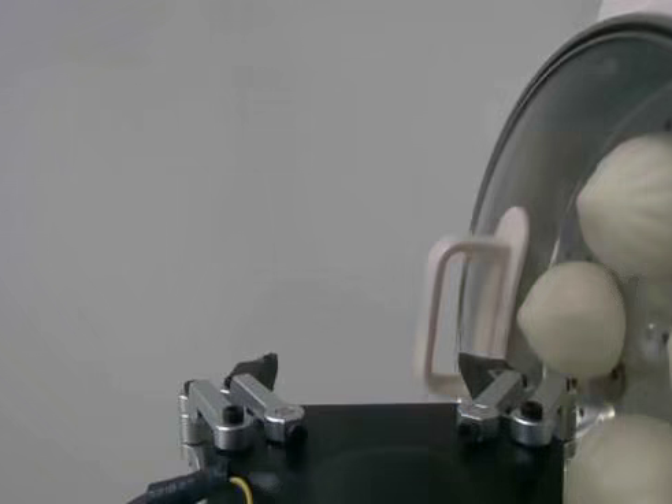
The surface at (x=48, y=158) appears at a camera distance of 55.9 cm.
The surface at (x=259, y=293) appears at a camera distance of 57.4 cm.
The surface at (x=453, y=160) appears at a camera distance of 54.7 cm.
